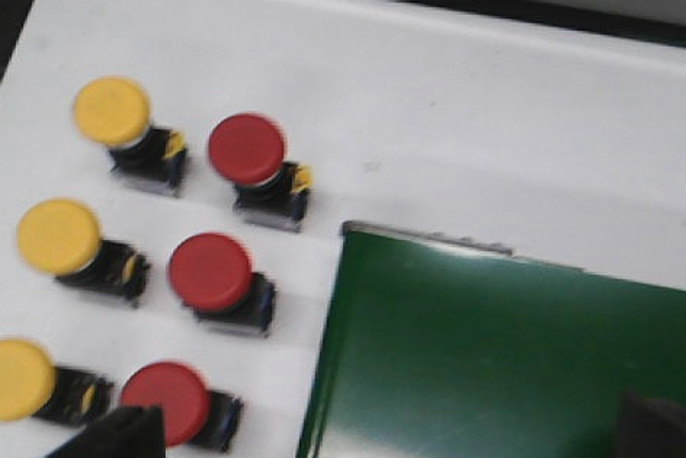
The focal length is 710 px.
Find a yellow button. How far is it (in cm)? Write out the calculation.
Location: (10, 378)
Endpoints: (10, 339), (10, 419)
Size in the image = 419 − 339 = 80 px
Physical size ≈ 3.4 cm
Depth = focal length × physical size ÷ size in the image = 710 × 3.4 ÷ 80 = 30.2 cm
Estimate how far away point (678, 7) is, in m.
0.418
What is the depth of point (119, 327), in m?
0.390
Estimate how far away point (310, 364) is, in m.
0.383
